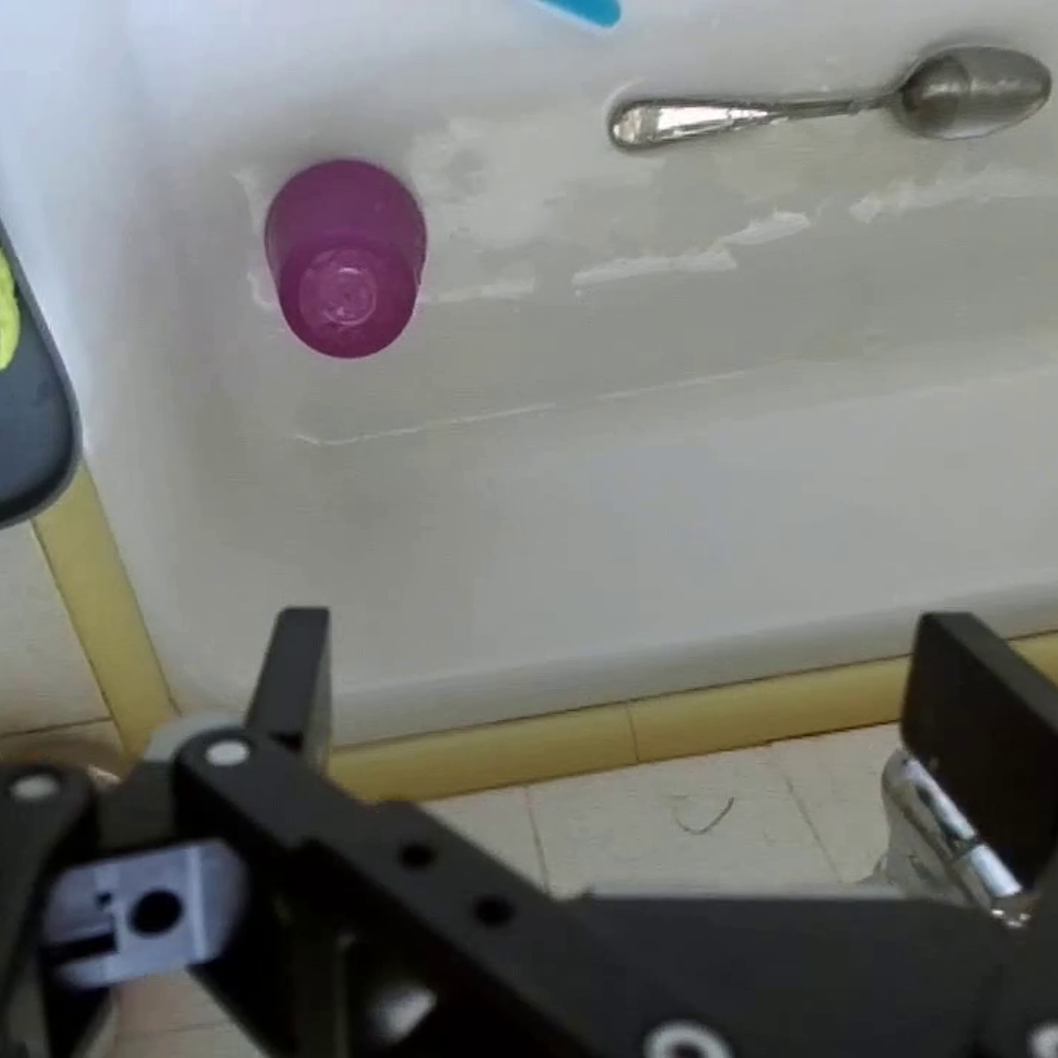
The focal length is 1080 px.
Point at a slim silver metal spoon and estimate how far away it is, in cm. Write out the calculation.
Pixel: (973, 90)
Edge pixels: (624, 105), (1051, 89)
Apparent size = √((1051 - 624)² + (105 - 89)²) = 427 px
Physical size ≈ 18.9 cm
Distance from the camera = focal length · physical size / apparent size = 1080 · 18.9 / 427 = 47.8 cm
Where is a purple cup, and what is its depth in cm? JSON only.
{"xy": [347, 232], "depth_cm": 43.7}
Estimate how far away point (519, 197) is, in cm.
51.7
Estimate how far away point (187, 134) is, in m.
0.480
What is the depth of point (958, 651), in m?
0.145
